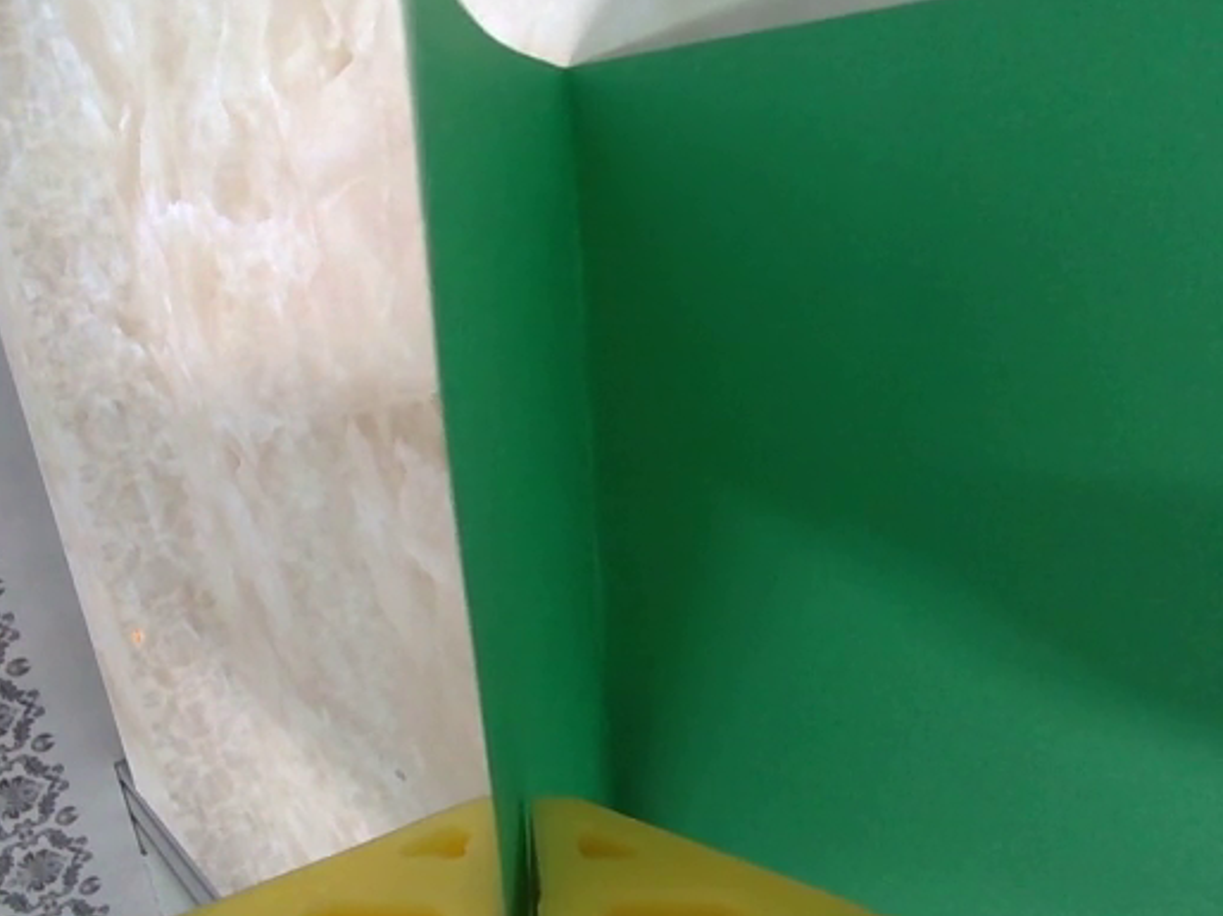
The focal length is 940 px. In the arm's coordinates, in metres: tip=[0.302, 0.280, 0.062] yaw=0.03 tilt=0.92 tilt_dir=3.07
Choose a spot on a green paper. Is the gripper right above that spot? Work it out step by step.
Green paper: at (862, 331)
Spot straight below the gripper: (821, 675)
Gap right in the picture ≈ -0.001 m
Gap up in the picture ≈ 0.045 m
Picture right, in the arm's axes = (cos(yaw), sin(yaw)) = (cos(0.03), sin(0.03)) = (1.000, 0.030)
Picture up, in the arm's axes = (-sin(yaw), cos(yaw)) = (-0.030, 1.000)
Move = gap right × picture right + gap up × picture up = -0.001 × (1.000, 0.030) + 0.045 × (-0.030, 1.000) = (-0.002, 0.045) m
Target = tip + move = (0.302, 0.280) + (-0.002, 0.045) = (0.300, 0.325) m
Length of the move = √((-0.002)² + 0.045²) = 0.045 m
Lined up (within 0.02 m)? 0.045 ≥ 0.02, so no
